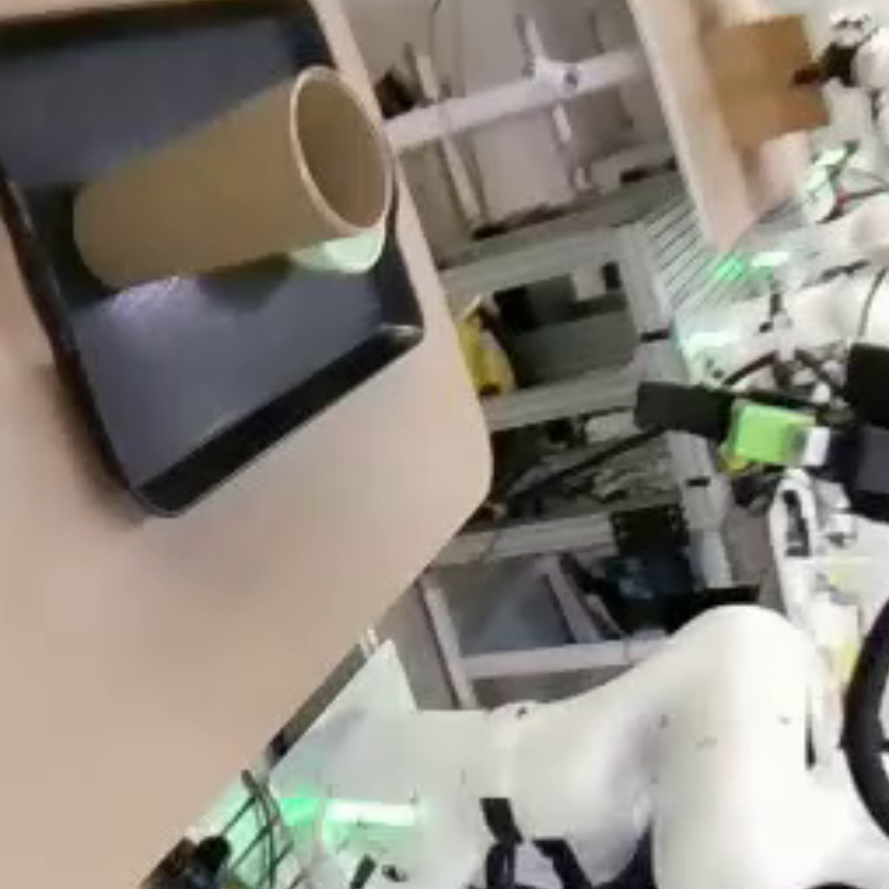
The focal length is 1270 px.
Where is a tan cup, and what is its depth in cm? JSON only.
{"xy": [281, 173], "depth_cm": 57.8}
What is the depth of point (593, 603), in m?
3.095
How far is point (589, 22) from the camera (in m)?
4.608
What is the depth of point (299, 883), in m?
1.026
